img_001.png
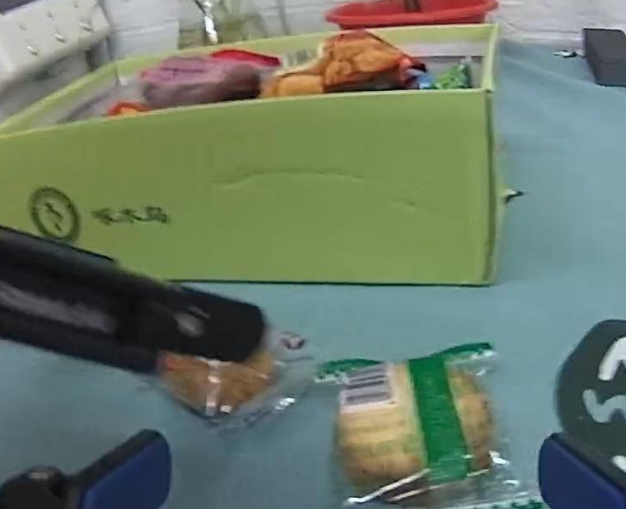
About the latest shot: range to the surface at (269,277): 30.3 centimeters
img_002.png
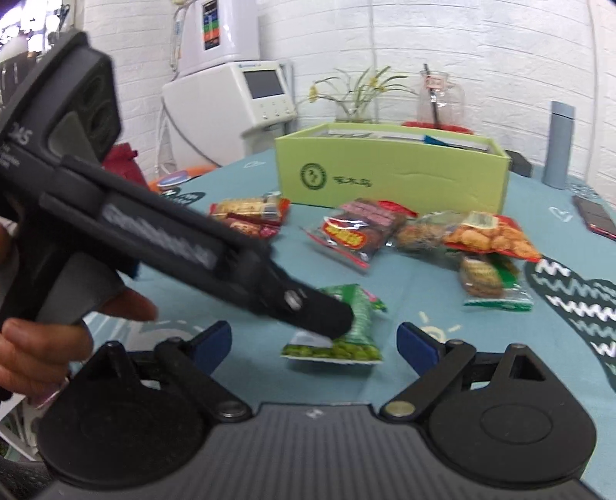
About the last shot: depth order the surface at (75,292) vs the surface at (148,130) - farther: the surface at (148,130)
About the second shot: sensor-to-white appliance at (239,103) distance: 72.2 centimeters
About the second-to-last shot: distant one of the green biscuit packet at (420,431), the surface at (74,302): the green biscuit packet at (420,431)
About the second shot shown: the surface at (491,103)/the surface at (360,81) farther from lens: the surface at (360,81)
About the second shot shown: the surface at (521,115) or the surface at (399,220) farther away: the surface at (521,115)
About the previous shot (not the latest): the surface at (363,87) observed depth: 30.8 centimeters
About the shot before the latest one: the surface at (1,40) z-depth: 70.8 centimeters
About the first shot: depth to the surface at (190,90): 32.0 centimeters
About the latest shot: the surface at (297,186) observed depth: 36.4 centimeters
